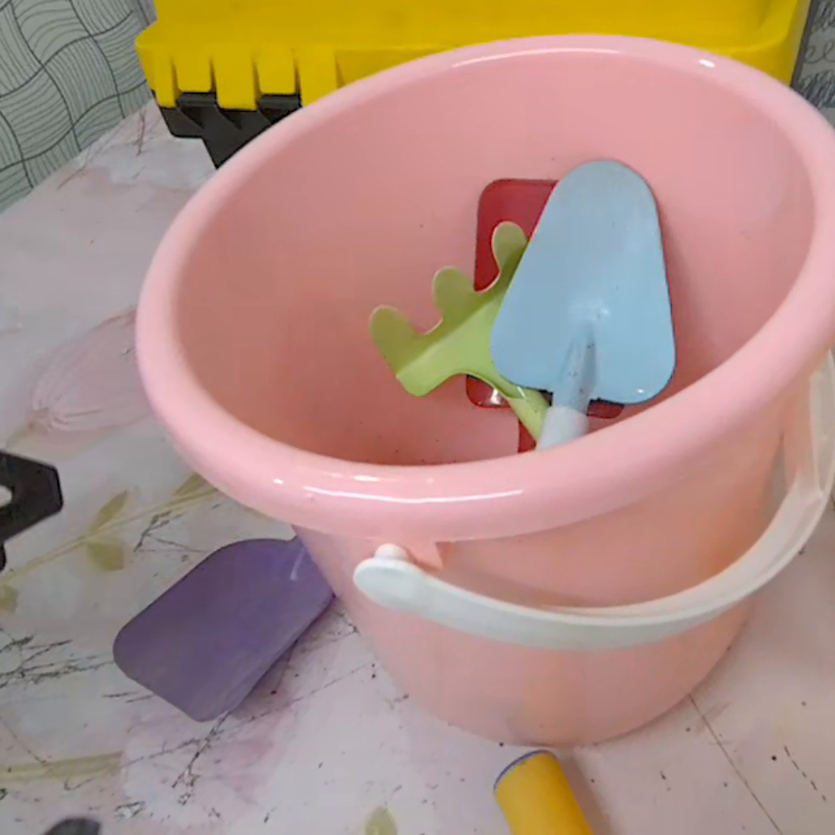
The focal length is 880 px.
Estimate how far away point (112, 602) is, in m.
0.42
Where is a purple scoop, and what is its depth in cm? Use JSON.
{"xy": [244, 603], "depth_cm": 39.6}
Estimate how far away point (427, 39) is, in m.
0.43
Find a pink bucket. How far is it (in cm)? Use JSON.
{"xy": [547, 588], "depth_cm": 22.3}
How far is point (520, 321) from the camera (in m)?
0.35
